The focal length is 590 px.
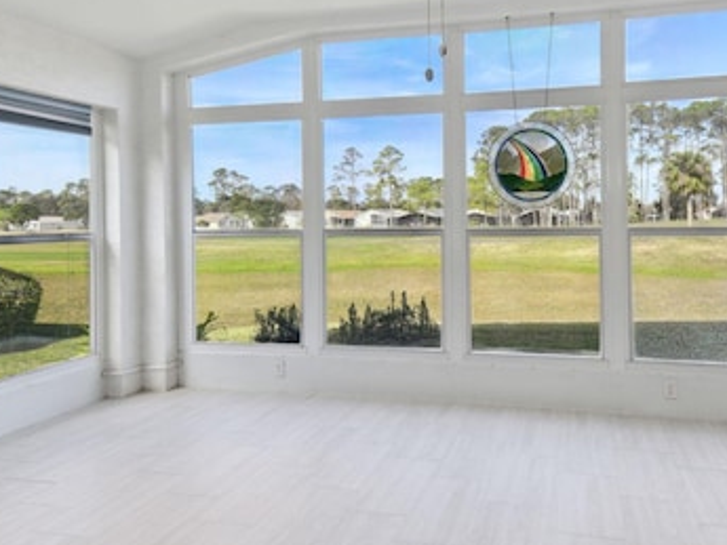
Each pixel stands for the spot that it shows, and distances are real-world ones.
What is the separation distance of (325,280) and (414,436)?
5.00ft

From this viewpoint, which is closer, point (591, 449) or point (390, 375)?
point (591, 449)

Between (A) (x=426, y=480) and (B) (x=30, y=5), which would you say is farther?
(B) (x=30, y=5)

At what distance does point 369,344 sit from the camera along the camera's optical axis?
4.72 meters

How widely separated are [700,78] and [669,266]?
1.30m

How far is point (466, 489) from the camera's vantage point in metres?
3.06

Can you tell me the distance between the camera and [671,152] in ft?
12.3

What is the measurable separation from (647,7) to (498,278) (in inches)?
86.0

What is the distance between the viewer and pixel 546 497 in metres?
2.91

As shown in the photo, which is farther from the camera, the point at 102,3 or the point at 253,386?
the point at 253,386

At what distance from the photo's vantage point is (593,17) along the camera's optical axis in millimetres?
3836

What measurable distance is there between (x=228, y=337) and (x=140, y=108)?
6.71 ft

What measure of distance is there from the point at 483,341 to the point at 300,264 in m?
1.59

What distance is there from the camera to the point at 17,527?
301 centimetres

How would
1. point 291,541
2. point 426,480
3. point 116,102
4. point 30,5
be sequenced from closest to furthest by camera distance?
1. point 291,541
2. point 426,480
3. point 30,5
4. point 116,102

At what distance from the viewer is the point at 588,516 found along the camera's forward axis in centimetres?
270

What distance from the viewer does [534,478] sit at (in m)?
3.12

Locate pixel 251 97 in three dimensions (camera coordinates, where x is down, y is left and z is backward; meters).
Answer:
(-1.44, 0.89, -4.84)

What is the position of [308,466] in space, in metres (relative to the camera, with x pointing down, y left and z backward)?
(1.07, 0.28, -3.46)

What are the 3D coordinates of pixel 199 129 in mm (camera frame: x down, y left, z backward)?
(-1216, 1340, -5033)

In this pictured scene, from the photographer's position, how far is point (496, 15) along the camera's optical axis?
3975 mm

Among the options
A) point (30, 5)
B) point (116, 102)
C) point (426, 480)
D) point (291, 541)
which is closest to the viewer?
point (291, 541)

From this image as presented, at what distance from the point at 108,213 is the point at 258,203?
3.87 feet
